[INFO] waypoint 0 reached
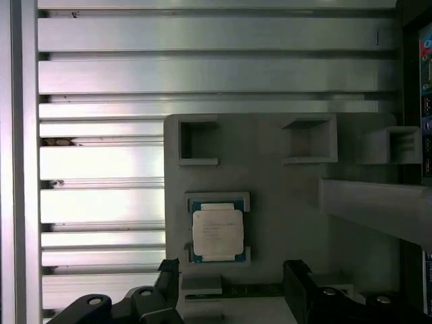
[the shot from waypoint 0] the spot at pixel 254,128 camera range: 10 inches
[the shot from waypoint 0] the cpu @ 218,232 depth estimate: 9 inches
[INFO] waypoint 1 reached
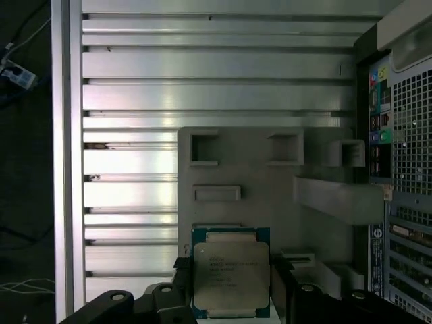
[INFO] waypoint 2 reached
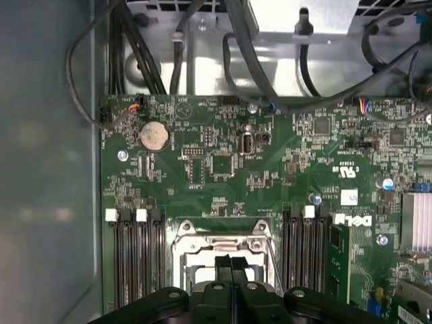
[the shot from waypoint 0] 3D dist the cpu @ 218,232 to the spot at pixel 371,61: 9 inches
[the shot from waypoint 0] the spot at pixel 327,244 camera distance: 10 inches
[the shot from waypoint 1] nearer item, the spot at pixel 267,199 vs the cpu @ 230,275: the cpu @ 230,275
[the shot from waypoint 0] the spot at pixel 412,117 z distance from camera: 9 inches
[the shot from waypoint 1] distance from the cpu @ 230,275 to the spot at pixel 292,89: 10 inches
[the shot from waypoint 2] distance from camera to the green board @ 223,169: 8 inches
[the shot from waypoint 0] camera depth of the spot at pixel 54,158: 10 inches
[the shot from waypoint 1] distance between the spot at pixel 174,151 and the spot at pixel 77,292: 8 inches
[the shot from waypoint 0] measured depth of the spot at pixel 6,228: 9 inches
